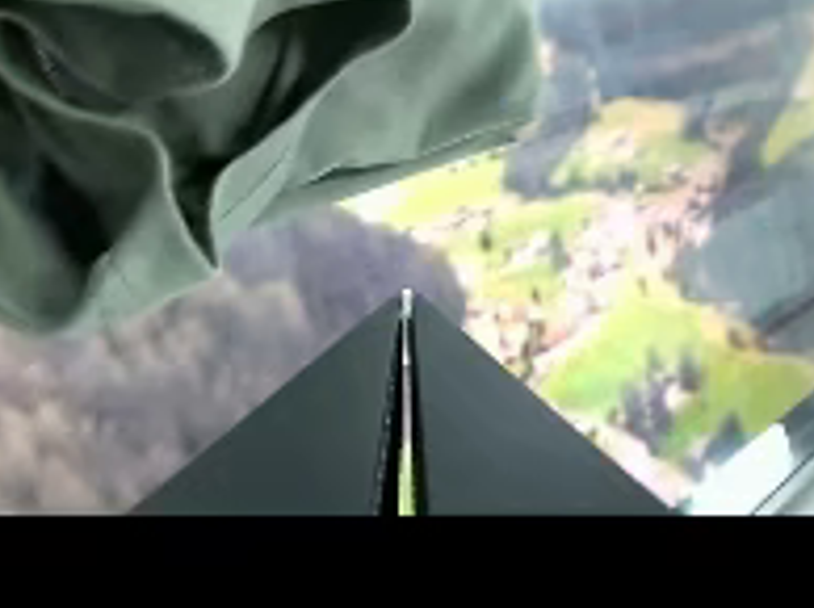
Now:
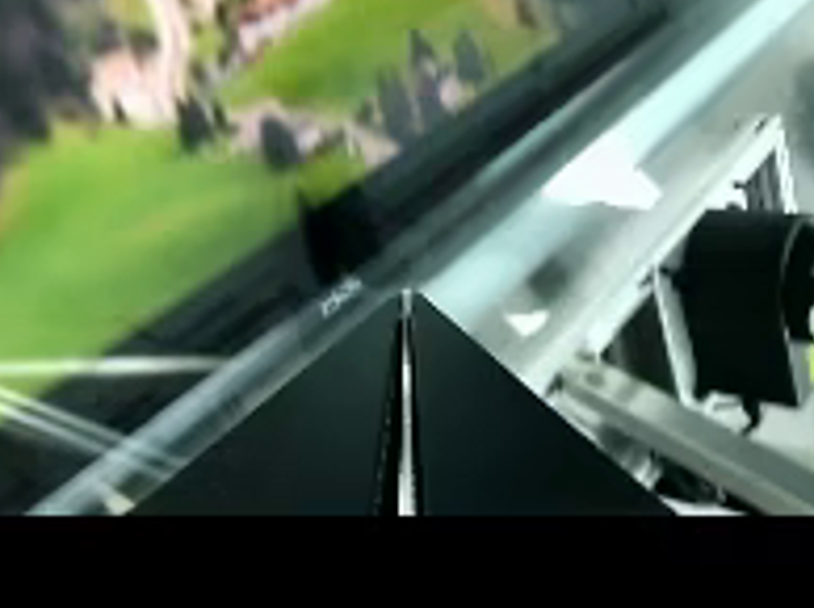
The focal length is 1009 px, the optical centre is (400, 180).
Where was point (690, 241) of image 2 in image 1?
out of view
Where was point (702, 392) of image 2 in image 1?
out of view
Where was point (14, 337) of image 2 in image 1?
out of view
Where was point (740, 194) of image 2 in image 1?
out of view
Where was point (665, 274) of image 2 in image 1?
out of view
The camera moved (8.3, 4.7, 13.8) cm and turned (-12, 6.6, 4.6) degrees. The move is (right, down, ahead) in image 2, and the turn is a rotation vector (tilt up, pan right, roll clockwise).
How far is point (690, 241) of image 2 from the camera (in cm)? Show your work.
In image 1: out of view, so can't triangulate
Depth ≈ 72.9 cm
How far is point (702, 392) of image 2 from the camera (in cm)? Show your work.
In image 1: out of view, so can't triangulate
Depth ≈ 75.5 cm
